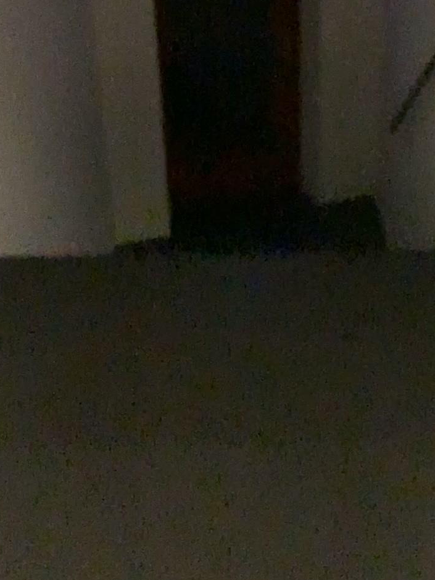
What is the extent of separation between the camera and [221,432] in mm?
2167

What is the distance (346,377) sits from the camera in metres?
2.32

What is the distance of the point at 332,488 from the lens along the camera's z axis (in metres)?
2.00

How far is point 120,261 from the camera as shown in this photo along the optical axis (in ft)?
9.48

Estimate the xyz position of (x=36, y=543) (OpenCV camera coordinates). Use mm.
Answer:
(-337, 472, 1910)

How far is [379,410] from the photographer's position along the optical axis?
7.24 feet

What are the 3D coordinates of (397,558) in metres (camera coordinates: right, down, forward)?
(0.33, 0.48, 1.84)

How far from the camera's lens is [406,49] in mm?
4837

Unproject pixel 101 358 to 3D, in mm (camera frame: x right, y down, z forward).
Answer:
(-278, 165, 2425)

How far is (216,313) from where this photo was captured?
102 inches

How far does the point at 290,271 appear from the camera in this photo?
2.76m

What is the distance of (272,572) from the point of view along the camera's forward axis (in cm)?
183
